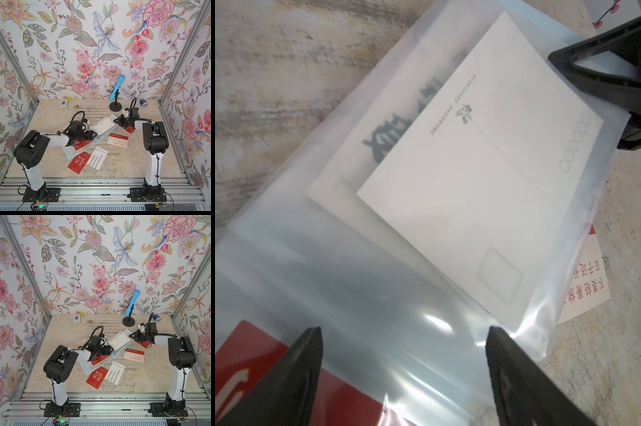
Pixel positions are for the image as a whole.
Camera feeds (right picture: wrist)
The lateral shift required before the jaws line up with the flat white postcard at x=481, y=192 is 4.0 centimeters to the right.
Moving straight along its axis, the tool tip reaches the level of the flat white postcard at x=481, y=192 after 5.4 centimeters.
